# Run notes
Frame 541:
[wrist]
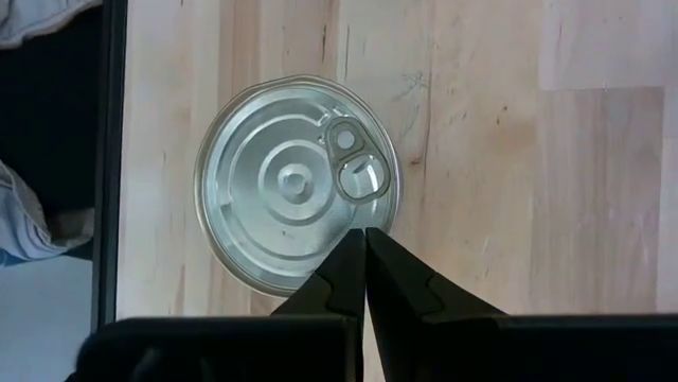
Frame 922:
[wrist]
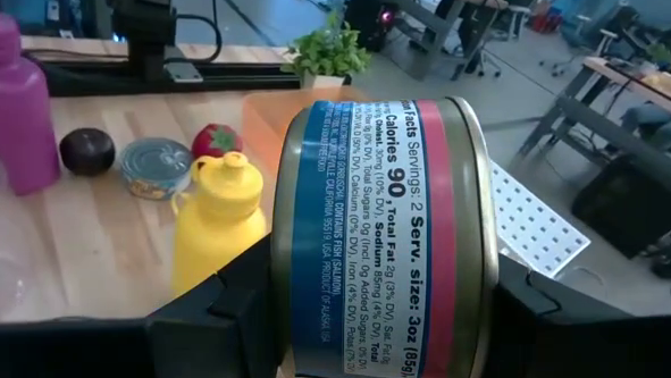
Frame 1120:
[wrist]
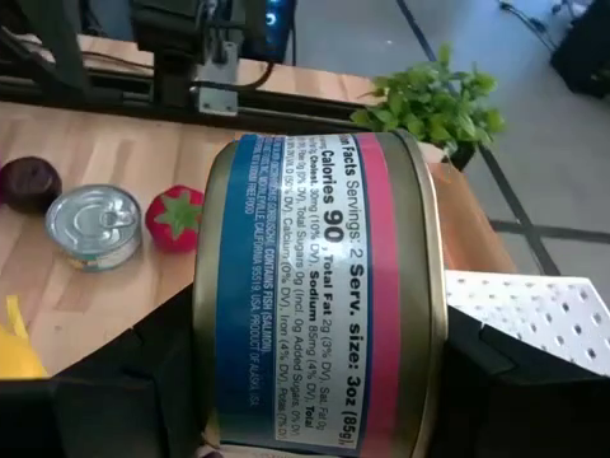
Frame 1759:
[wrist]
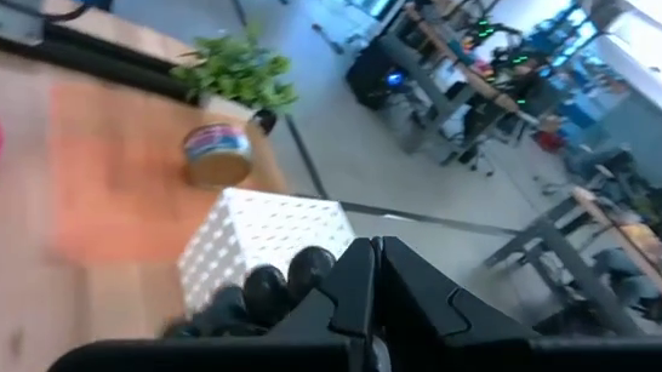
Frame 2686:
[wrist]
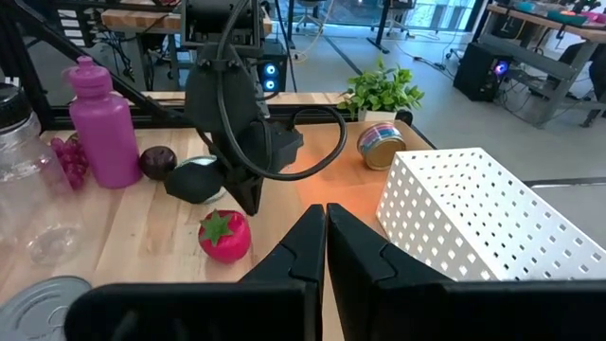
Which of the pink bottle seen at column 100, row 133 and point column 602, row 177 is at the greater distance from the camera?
point column 602, row 177
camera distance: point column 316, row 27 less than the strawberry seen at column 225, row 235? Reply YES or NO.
NO
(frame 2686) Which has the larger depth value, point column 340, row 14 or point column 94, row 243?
point column 340, row 14
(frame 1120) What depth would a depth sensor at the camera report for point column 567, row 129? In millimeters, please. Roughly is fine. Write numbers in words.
two thousand six hundred eighty-one millimetres
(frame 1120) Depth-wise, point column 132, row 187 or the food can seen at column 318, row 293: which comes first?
the food can seen at column 318, row 293
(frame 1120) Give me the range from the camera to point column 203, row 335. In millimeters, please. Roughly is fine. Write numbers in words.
seventy-three millimetres
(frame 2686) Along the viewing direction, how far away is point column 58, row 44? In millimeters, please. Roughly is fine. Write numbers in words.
five hundred nineteen millimetres
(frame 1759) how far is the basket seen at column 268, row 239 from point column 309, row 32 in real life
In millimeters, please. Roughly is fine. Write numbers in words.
four thousand one hundred thirteen millimetres
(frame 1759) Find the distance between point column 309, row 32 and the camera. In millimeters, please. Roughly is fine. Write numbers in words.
four thousand one hundred ninety-one millimetres
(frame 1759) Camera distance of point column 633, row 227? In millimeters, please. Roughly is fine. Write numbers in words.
two thousand four hundred thirty-nine millimetres
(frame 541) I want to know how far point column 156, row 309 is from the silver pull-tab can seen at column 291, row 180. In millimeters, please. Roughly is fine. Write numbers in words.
one hundred thirty-eight millimetres
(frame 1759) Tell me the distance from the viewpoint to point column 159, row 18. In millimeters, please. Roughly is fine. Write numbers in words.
two thousand five hundred fifty-seven millimetres
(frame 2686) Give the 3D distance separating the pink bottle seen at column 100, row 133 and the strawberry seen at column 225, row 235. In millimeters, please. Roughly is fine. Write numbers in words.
two hundred forty-two millimetres
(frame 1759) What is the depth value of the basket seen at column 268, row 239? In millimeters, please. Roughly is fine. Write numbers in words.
four hundred forty-two millimetres
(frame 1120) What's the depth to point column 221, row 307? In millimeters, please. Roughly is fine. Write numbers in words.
seventy-two millimetres
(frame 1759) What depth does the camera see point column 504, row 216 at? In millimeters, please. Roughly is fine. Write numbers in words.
three thousand eight hundred forty-seven millimetres
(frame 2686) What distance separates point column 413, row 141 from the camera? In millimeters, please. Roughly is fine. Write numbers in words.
five hundred ninety-four millimetres
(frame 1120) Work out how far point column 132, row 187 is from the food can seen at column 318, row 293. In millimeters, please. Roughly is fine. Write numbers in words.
four hundred twenty-eight millimetres
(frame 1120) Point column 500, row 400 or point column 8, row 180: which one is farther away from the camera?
point column 8, row 180
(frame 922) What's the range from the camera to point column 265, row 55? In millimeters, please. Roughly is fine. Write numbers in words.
eight hundred forty-two millimetres
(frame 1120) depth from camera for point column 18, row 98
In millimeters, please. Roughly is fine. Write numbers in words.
four hundred eighty-one millimetres
